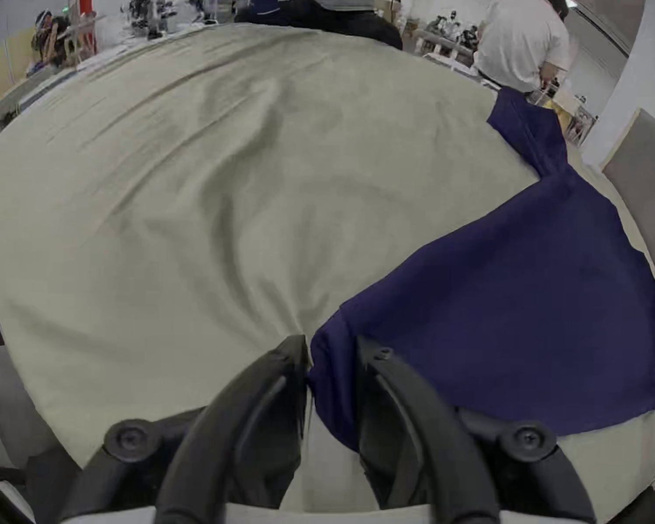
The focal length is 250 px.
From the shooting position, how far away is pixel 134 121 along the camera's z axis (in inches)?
7.75

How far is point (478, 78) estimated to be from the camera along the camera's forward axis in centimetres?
90.0

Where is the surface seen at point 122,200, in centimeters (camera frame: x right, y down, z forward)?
(-15.5, -4.2, 14.1)

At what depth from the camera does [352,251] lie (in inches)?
5.86

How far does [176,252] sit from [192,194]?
0.157ft

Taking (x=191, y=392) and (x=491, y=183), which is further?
(x=491, y=183)

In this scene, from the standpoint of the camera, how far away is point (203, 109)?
8.47 inches

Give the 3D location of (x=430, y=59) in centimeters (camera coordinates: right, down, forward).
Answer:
(55.9, -107.3, 95.3)

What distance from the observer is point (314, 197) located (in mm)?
167

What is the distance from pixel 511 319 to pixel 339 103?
277 millimetres

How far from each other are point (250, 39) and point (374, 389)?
718mm

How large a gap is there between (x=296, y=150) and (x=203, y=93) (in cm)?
18.0

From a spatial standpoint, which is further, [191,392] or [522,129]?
[522,129]

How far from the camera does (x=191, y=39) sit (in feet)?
1.471

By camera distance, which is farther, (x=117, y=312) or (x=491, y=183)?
(x=491, y=183)

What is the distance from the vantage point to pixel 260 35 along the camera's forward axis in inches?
18.77

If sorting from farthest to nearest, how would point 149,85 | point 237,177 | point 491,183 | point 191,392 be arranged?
point 149,85 > point 491,183 > point 237,177 > point 191,392

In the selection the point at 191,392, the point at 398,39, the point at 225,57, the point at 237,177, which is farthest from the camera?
the point at 398,39

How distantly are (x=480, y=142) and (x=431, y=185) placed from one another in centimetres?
17.1

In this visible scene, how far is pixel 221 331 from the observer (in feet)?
0.371

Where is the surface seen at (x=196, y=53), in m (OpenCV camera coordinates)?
(-0.281, -0.428, 0.346)

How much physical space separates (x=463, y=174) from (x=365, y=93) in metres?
0.183

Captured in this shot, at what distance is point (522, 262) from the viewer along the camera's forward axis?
0.147 meters
